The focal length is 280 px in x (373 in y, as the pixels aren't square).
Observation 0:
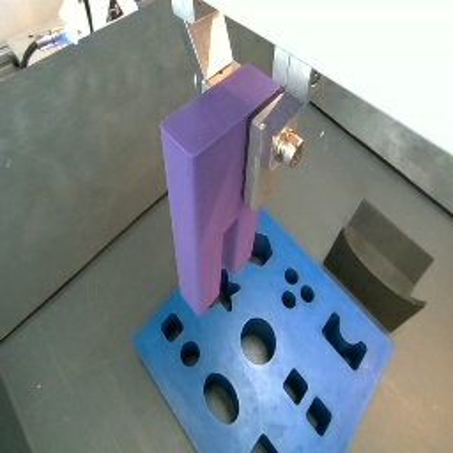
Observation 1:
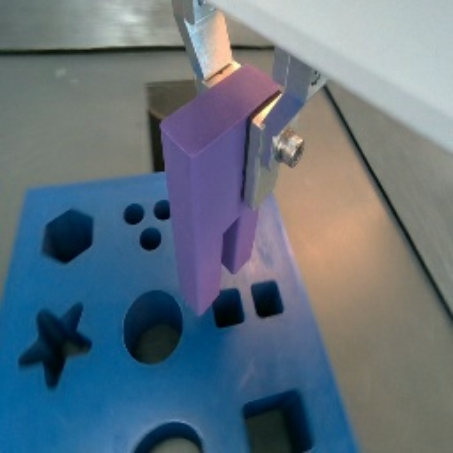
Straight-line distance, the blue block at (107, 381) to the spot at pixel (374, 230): 303 mm.
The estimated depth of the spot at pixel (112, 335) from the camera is 195 mm.
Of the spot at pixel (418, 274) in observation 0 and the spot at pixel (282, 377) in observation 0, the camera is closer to the spot at pixel (282, 377) in observation 0.
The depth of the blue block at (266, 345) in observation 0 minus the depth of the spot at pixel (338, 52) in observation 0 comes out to 300 mm.
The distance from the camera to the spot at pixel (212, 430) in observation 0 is 289 mm.
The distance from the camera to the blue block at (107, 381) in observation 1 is 180 mm.
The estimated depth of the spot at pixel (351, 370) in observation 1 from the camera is 247 mm.
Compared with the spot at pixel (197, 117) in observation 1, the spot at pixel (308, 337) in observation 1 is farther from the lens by 92 mm.
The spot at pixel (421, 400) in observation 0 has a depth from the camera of 357 mm.
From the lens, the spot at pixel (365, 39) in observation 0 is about 64 mm away.
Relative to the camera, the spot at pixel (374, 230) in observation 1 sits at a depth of 325 mm.
